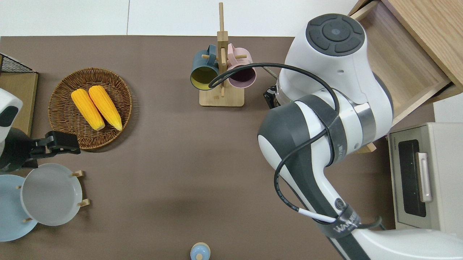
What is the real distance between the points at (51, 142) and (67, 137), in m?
0.03
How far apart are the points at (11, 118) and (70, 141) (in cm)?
12.6
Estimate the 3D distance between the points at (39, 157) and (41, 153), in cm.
0.8
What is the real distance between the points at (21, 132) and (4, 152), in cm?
5.0
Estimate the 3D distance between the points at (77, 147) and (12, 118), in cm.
13.3
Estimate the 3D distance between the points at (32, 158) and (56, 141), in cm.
5.1
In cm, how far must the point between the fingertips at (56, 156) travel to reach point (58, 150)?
7.5
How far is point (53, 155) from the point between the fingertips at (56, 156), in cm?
7.9
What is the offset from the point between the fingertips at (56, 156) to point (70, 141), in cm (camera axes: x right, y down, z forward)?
6.0, -3.3, -4.9
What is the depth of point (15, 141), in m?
0.38
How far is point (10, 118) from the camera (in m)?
0.35
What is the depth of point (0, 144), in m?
0.34
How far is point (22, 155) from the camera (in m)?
0.39
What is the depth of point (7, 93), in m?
0.35
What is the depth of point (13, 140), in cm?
37.6
